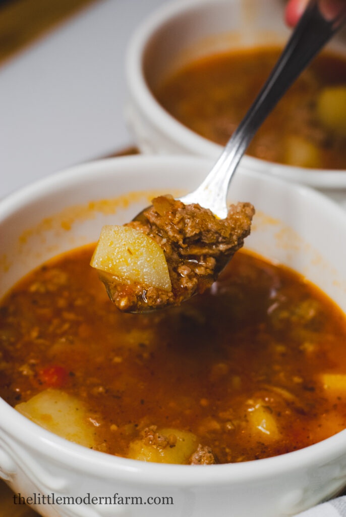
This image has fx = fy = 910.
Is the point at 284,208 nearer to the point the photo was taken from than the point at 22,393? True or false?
False.

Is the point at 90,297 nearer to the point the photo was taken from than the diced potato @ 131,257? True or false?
False.

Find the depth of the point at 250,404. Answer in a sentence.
I'd say 293 mm.

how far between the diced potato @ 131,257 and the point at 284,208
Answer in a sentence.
That's roughly 79 mm.

